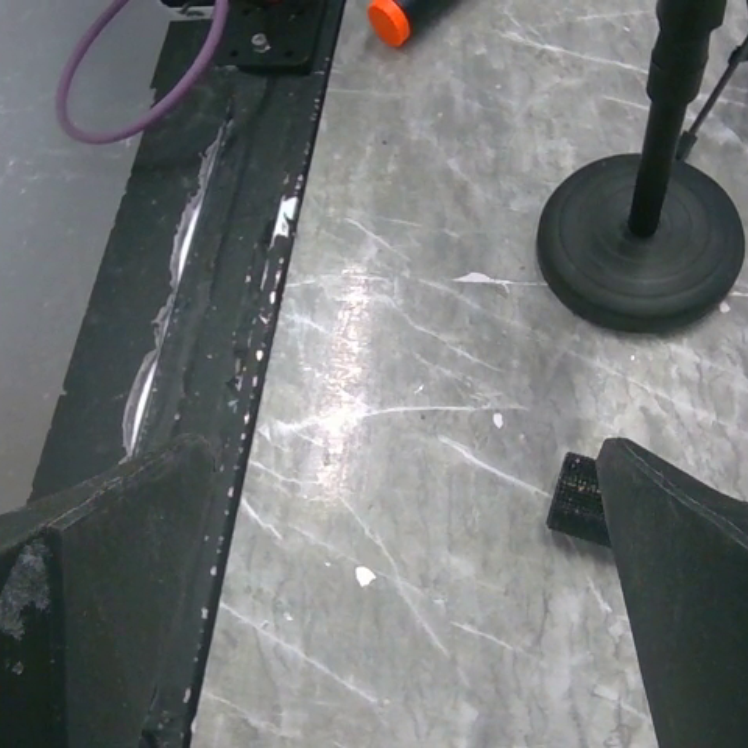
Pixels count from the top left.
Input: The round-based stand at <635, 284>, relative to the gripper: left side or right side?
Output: Right.
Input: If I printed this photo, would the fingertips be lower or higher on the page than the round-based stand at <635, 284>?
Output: Lower.
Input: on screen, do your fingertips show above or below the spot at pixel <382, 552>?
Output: Above.
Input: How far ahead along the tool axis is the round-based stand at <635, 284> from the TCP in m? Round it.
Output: 0.19 m.
